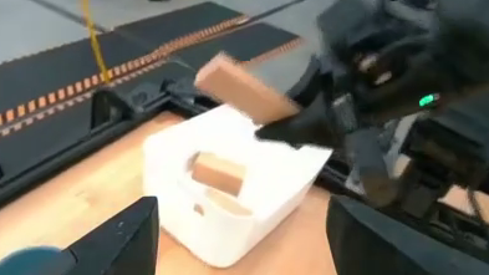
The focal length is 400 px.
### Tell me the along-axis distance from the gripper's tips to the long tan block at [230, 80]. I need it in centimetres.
Something like 22 centimetres.

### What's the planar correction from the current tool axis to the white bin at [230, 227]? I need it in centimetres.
It's 1 centimetre to the right and 13 centimetres down.

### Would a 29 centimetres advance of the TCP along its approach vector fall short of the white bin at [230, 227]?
no

